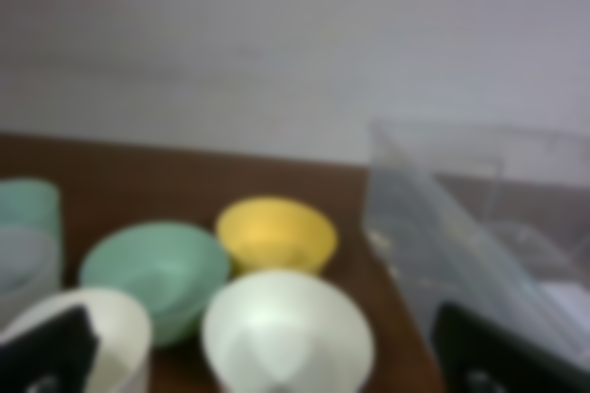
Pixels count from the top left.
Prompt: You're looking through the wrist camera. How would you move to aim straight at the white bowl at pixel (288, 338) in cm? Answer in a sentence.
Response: The move is 2 centimetres to the right and 16 centimetres down.

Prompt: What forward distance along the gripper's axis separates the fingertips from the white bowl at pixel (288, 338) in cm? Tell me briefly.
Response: Looks like 14 centimetres.

